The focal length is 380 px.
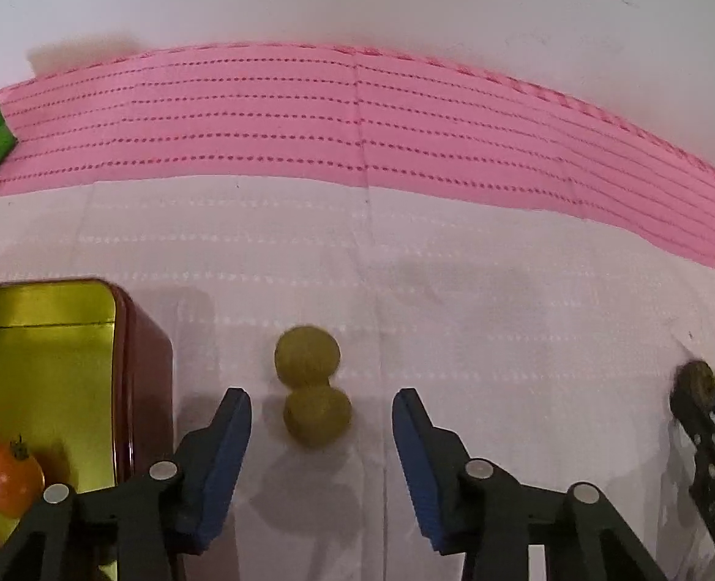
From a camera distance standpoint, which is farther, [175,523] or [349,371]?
[349,371]

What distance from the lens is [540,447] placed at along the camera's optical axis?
14.9 centimetres

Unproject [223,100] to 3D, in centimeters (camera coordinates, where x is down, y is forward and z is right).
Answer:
(-12.3, 20.8, -8.3)

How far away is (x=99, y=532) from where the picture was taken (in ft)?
0.178

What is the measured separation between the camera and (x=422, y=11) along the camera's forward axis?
0.736 ft

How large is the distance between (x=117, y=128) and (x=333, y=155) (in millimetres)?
144

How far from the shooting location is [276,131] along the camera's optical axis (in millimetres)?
201

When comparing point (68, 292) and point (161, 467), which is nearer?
point (161, 467)

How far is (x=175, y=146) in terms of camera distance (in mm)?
188

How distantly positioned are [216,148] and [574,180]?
235mm

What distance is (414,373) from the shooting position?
155mm

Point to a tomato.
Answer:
[11,476]

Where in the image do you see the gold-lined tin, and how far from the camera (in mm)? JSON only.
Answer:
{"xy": [142, 351], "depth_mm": 110}

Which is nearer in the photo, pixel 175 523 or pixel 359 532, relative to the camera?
pixel 175 523

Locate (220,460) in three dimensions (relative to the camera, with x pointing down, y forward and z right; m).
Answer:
(0.040, 0.079, -0.032)

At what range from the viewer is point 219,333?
0.149m

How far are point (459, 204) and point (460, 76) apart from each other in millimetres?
134

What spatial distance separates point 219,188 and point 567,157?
0.239 m

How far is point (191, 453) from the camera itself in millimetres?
78
